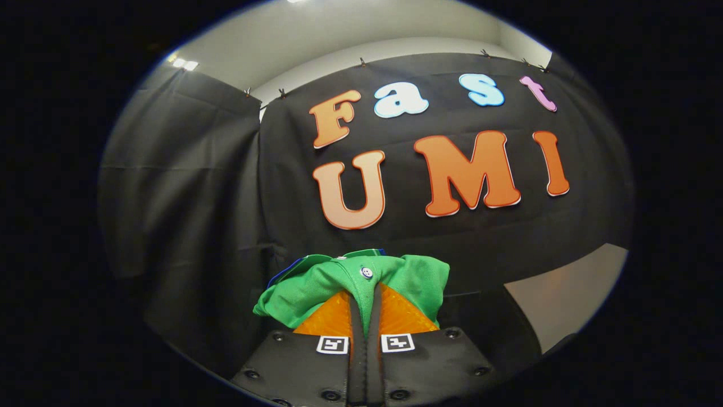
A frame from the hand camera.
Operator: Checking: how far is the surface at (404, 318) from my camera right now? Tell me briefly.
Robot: About 8.3 cm from the camera.
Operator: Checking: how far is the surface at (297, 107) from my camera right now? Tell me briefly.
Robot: About 100.9 cm from the camera.
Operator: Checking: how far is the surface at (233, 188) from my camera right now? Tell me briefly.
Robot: About 74.7 cm from the camera.
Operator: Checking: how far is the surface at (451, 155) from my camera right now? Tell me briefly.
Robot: About 61.8 cm from the camera.
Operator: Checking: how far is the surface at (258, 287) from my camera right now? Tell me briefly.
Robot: About 66.3 cm from the camera.
